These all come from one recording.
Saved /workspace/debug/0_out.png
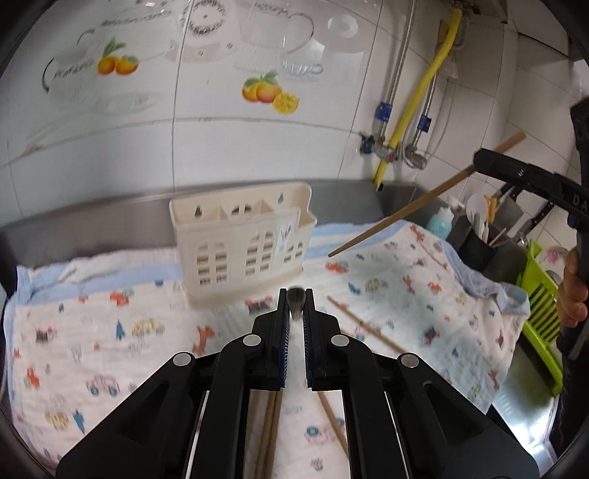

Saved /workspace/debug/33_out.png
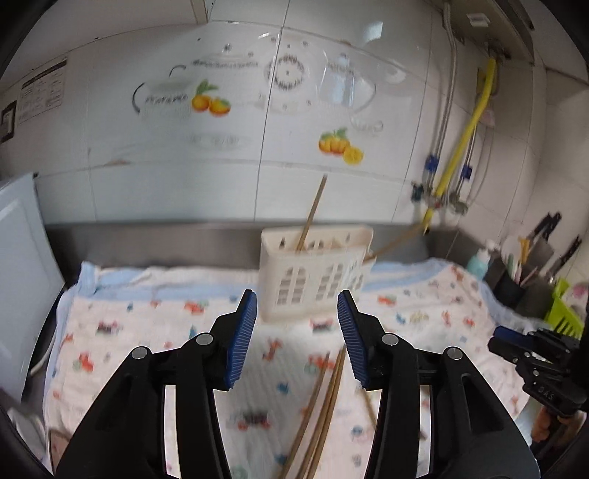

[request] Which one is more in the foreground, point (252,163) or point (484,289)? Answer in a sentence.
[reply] Measured from the camera, the closer of point (252,163) and point (484,289) is point (252,163).
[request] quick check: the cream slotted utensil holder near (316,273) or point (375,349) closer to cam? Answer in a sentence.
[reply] Between the cream slotted utensil holder near (316,273) and point (375,349), the one closer to the camera is point (375,349).
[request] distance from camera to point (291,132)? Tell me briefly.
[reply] Looking through the camera, point (291,132) is about 35.9 centimetres away.
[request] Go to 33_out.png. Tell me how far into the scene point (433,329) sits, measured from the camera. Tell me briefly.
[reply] Measured from the camera, point (433,329) is 37.4 centimetres away.
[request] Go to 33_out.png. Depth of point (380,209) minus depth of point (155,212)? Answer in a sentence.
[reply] With point (155,212) set to zero depth, point (380,209) sits at 14.5 centimetres.
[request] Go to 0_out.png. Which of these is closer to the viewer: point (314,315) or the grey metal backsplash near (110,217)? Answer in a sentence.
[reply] Between point (314,315) and the grey metal backsplash near (110,217), the lens is nearest to point (314,315).
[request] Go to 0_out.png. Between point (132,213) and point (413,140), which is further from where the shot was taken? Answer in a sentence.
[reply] Comparing point (132,213) and point (413,140), the more distant object is point (413,140).
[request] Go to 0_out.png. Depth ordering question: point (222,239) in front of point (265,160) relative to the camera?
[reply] Yes
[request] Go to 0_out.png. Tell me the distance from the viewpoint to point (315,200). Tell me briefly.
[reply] In camera coordinates, point (315,200) has a depth of 45.3 centimetres.
